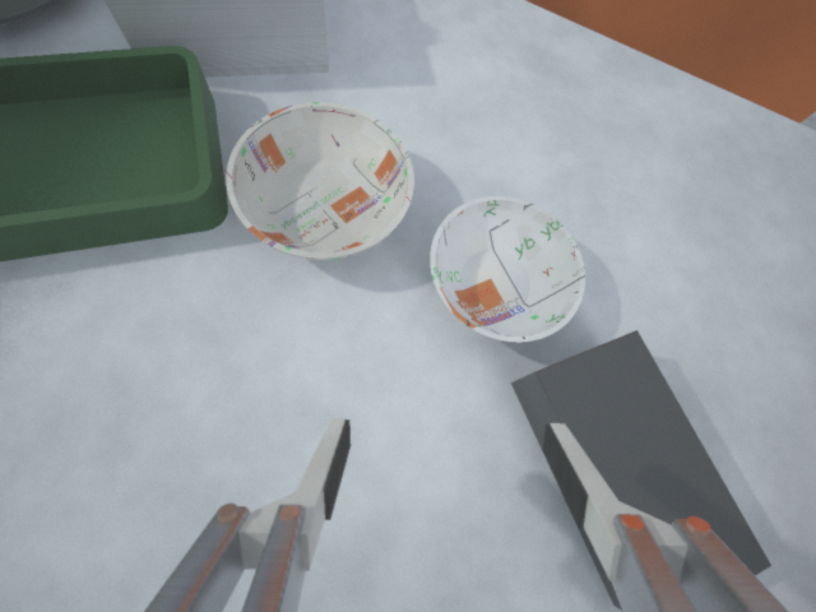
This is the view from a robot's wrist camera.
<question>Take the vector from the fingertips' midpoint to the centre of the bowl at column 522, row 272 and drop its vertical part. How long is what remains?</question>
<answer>10.6 centimeters</answer>
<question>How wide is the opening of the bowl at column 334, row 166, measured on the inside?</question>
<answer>9.9 centimeters</answer>
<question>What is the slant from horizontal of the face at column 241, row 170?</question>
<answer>67°</answer>
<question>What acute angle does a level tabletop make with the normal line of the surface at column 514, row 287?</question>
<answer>90°</answer>
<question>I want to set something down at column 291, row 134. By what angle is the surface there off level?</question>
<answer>56°</answer>
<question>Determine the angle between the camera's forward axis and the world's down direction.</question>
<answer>20°</answer>
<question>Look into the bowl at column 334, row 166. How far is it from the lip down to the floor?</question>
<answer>2.7 centimeters</answer>
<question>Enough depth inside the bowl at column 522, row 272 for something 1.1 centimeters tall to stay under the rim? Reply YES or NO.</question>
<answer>YES</answer>
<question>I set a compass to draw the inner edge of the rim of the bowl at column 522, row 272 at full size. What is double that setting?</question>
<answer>8.4 centimeters</answer>
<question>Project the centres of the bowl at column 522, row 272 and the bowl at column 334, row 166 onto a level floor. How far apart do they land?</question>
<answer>11.7 centimeters</answer>
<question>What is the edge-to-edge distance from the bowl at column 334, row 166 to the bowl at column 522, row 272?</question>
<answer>2.0 centimeters</answer>
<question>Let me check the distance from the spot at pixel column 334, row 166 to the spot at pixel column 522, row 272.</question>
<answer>13.9 centimeters</answer>
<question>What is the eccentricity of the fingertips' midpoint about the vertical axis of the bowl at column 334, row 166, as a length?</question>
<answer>15.4 centimeters</answer>
